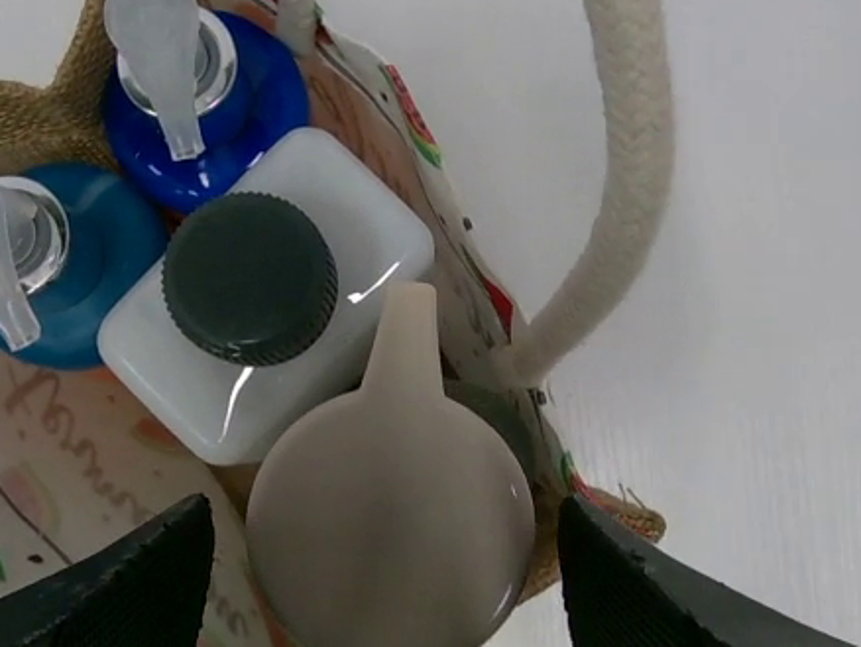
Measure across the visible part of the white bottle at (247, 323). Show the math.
True size ≈ 7.4 cm
Edges: (156, 415), (384, 187)
Apparent size = √((384 - 156)² + (415 - 187)²) = 322 px
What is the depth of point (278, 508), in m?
0.128
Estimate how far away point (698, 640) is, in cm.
8.2
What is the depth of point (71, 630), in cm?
8.4
